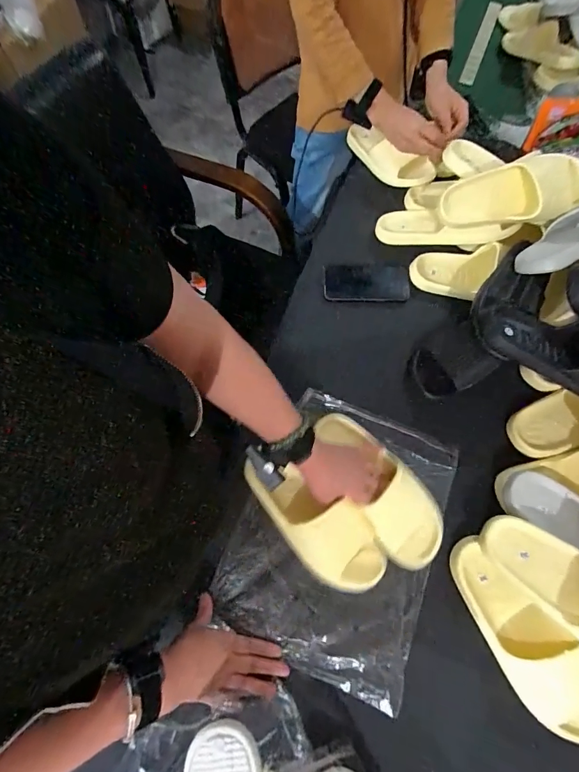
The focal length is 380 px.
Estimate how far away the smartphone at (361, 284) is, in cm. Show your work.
Opposite edges: (323, 283), (409, 283)
Real size parallel to the image plane ≈ 17.2 cm
Size in the image = 409 - 323 = 86 px
Depth = focal length · real size / size in the image = 380 · 17.2 / 86 = 76.0 cm
